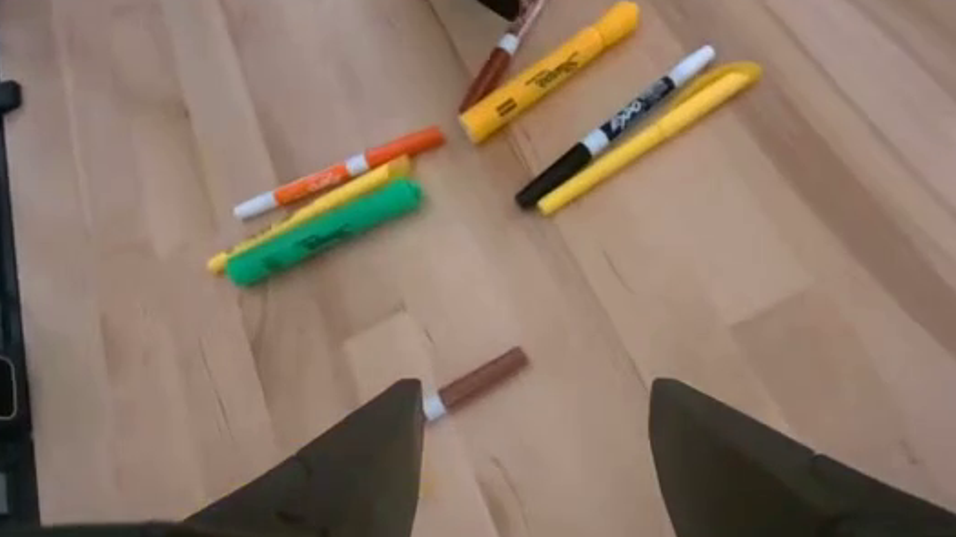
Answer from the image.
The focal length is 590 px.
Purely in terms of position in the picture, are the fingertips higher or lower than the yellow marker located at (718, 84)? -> lower
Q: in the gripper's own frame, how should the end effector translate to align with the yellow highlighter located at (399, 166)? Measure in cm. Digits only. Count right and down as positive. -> -6, -1
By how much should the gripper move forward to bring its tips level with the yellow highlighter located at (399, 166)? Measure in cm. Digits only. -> 25
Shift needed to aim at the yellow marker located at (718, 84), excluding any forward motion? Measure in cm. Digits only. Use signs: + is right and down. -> 11, -6
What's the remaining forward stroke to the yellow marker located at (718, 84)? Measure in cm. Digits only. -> 24
